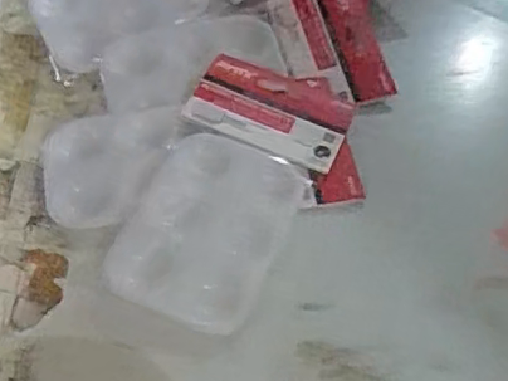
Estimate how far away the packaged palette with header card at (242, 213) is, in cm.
42.5
